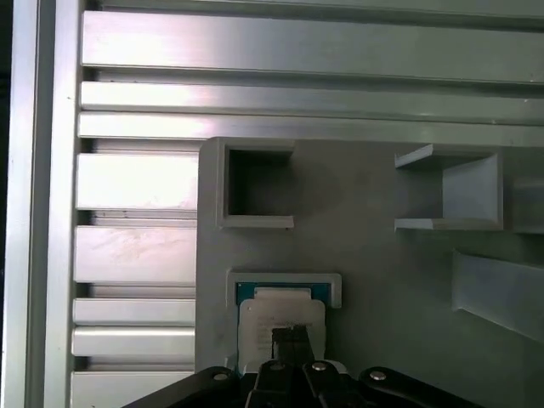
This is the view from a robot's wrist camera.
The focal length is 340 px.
The distance separating the pocket seen at 285,284 and the point at 444,279 is roughly 9 centimeters.
The distance separating the point at 40,261 and the point at 252,224 is roughly 13 centimeters.
The distance separating the point at 50,271 and the point at 528,232 is roughly 26 centimeters.
The distance separating the point at 289,308 and the point at 155,78 is roughly 15 centimeters.
